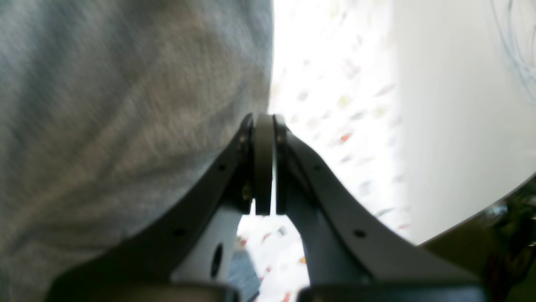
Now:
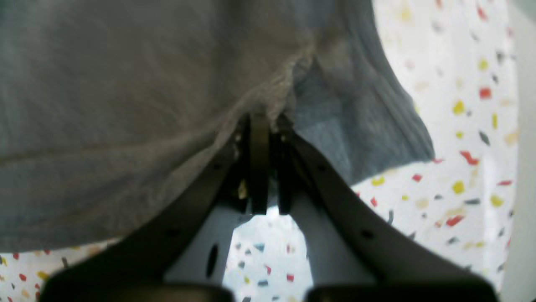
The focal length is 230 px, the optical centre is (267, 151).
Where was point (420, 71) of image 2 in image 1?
out of view
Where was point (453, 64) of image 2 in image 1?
out of view
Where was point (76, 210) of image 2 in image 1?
out of view
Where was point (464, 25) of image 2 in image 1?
out of view
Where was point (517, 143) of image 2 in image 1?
[394, 44]
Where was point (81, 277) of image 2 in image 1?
on the gripper
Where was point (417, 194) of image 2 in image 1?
[309, 107]
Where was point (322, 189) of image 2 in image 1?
on the gripper
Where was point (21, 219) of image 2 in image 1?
out of view
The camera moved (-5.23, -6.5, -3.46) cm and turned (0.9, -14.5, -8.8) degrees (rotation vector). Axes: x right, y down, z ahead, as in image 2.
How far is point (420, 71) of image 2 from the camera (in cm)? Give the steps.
In image 1: out of view, so can't triangulate
Estimated depth ~ 19.5 cm
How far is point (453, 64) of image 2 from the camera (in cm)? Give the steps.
In image 1: out of view, so can't triangulate
Estimated depth ~ 19.5 cm
